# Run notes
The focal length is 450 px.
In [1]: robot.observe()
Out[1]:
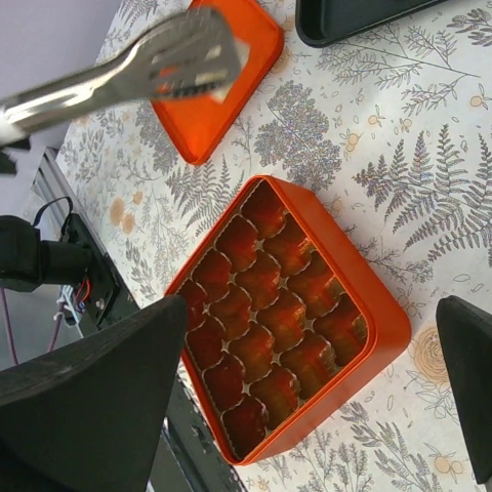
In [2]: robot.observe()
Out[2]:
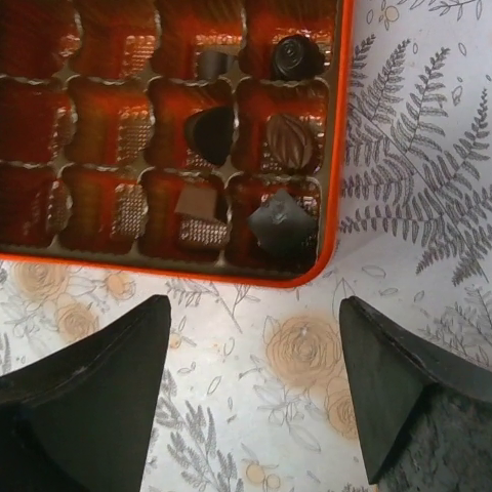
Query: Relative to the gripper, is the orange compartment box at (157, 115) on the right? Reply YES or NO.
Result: NO
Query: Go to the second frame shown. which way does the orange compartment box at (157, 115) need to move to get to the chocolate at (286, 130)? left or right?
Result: Right
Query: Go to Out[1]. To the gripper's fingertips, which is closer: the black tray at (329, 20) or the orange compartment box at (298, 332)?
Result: The orange compartment box
